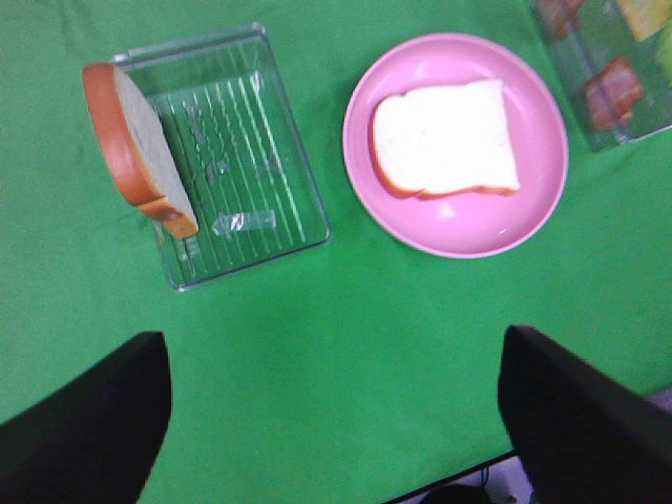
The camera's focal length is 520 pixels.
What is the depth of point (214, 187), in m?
0.461
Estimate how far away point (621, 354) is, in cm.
48.7
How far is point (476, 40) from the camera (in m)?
0.488
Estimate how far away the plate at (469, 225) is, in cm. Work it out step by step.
Physical size ≈ 21.0 cm
Opposite edges: (343, 145), (567, 145)
Apparent size = 567 - 343 = 224 px
Distance from the camera = focal length × physical size / apparent size = 520 × 21.0 / 224 = 48.8 cm
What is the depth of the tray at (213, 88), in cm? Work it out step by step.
Physical size ≈ 19.8 cm
Opposite edges: (180, 40), (252, 265)
Apparent size = √((252 - 180)² + (265 - 40)²) = 236 px
Distance from the camera = focal length × physical size / apparent size = 520 × 19.8 / 236 = 43.6 cm
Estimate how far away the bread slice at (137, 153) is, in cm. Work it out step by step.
Physical size ≈ 11.7 cm
Opposite edges: (103, 63), (164, 224)
Apparent size = √((164 - 103)² + (224 - 63)²) = 172 px
Distance from the camera = focal length × physical size / apparent size = 520 × 11.7 / 172 = 35.4 cm
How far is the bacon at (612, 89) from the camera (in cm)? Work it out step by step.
Physical size ≈ 5.8 cm
Opposite edges: (607, 66), (622, 126)
Apparent size = √((622 - 607)² + (126 - 66)²) = 62 px
Distance from the camera = focal length × physical size / apparent size = 520 × 5.8 / 62 = 48.6 cm
